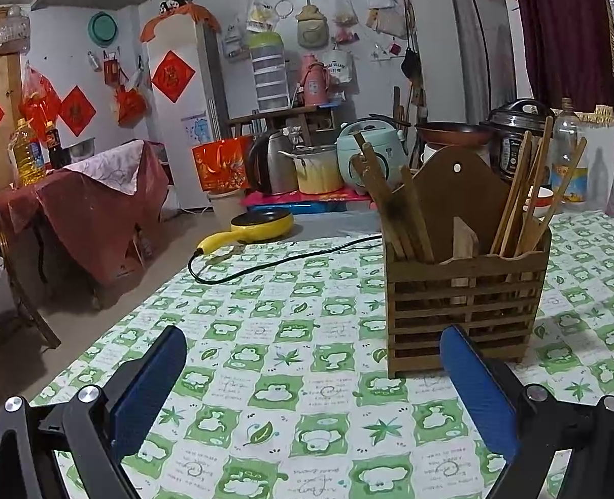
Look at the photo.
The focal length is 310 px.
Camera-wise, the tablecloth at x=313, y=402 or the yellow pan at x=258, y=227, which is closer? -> tablecloth
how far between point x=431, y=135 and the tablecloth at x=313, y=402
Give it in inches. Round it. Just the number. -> 32
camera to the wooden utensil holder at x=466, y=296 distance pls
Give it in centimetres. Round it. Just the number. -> 23
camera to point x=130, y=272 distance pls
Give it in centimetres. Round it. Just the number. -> 174
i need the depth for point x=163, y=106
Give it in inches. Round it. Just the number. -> 86
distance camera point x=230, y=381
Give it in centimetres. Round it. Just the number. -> 28
